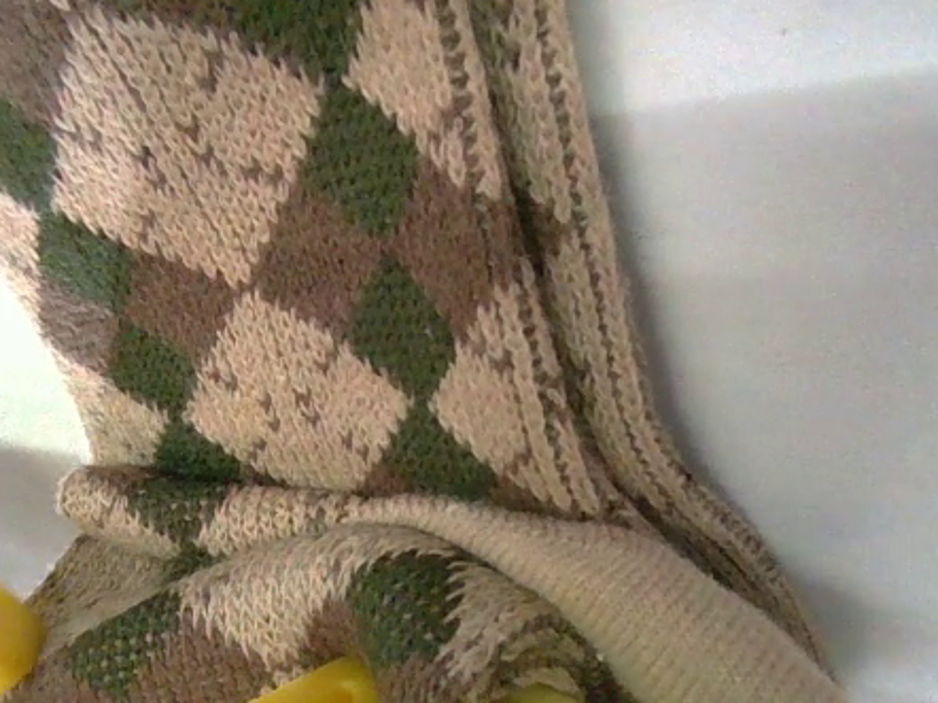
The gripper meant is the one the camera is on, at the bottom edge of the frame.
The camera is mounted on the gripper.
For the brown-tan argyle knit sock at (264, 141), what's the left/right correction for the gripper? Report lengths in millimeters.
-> left by 15mm
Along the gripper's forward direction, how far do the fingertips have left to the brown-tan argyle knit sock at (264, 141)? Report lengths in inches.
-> 0.5in
